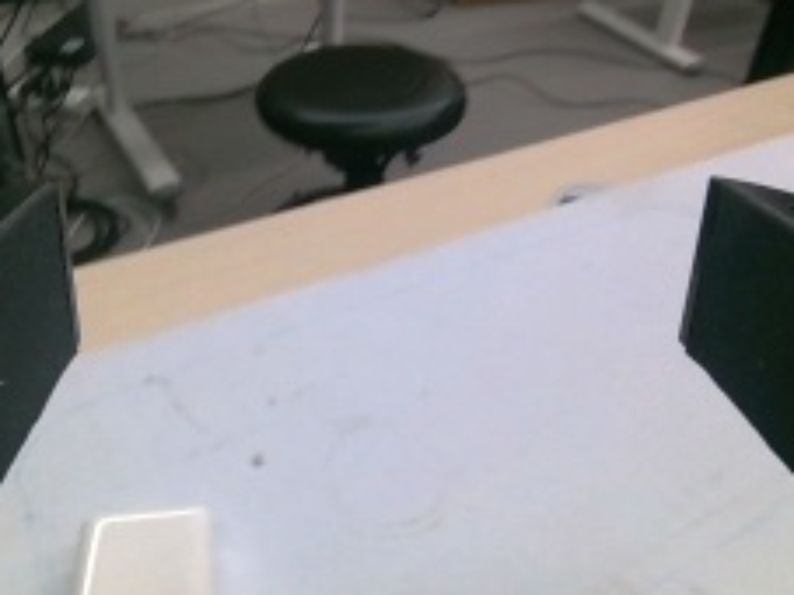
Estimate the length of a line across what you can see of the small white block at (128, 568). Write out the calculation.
Real span: about 4.3 cm
Opposite edges: (82, 568), (211, 568)
Span in the image = 211 - 82 = 129 px
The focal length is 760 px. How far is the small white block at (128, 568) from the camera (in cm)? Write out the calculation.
Depth = focal length * real span / span in the image = 760 * 4.3 / 129 = 25.3 cm
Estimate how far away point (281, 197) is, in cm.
162.8
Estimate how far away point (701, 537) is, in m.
0.295
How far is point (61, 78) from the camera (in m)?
2.001
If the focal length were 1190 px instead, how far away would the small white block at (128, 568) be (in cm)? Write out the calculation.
Depth = focal length * real span / span in the image = 1190 * 4.3 / 129 = 39.7 cm
